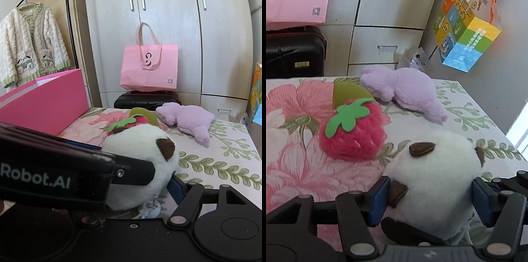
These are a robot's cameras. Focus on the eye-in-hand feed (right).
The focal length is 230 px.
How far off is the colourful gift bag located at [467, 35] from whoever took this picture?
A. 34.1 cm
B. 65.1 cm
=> B. 65.1 cm
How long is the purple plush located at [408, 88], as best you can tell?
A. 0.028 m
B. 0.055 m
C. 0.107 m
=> C. 0.107 m
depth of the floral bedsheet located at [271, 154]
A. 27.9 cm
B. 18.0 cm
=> B. 18.0 cm
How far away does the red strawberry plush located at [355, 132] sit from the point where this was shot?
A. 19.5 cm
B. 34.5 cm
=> A. 19.5 cm
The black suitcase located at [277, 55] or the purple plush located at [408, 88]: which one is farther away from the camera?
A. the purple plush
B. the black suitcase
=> B. the black suitcase
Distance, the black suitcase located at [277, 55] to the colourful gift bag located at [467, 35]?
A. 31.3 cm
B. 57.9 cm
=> B. 57.9 cm
